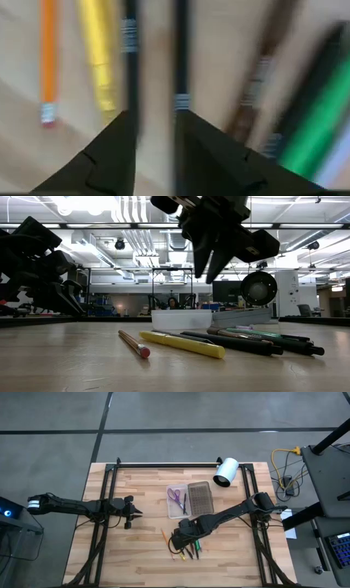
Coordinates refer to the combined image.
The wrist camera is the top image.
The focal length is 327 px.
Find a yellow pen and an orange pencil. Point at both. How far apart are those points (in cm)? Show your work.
Yellow pen: at (94, 24), depth ~ 18.0 cm
Orange pencil: at (48, 4), depth ~ 19.1 cm
Difference across the image ~ 3.2 cm
Depth difference = 19.1 - 18.0 = 1.1 cm
Total distance = sqrt(difference across the image**2 + depth difference**2) = sqrt(3.2**2 + 1.1**2) = 3.4 cm
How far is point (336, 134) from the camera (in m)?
0.16
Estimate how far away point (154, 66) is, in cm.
18.5
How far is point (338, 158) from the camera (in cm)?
16.4
